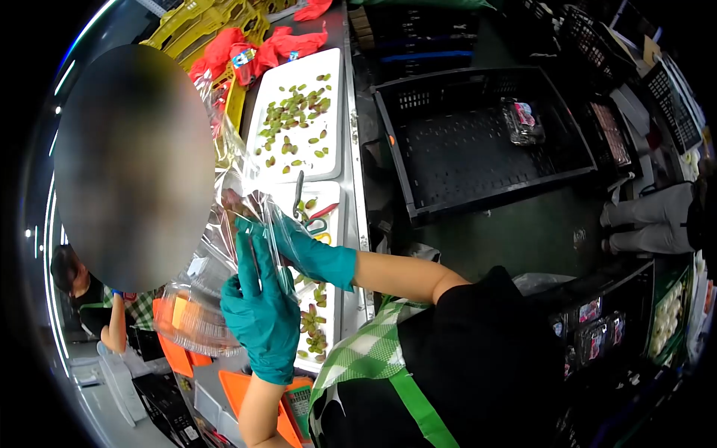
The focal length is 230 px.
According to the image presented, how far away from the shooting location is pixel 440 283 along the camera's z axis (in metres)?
0.313

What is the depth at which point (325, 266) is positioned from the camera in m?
0.268

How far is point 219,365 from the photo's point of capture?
63.0 centimetres

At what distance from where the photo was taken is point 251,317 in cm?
18.4

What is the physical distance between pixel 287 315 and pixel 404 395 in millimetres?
135

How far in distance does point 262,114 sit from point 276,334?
0.700 metres

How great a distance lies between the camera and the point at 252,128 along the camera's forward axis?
60.0 cm

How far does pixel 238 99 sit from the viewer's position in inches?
25.25

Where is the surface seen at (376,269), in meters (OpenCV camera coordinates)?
(0.003, 0.051, 0.296)

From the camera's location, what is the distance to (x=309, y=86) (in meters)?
0.616

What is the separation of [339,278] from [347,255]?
0.032 metres

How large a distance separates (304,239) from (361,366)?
0.156m

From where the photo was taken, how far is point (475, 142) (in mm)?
725

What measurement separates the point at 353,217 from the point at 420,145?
400 millimetres

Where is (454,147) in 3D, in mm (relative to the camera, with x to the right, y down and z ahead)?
(281, -288, 734)

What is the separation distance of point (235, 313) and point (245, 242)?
0.073m

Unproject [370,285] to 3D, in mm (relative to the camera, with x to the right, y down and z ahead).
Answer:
(-5, 73, 297)

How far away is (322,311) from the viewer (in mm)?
514
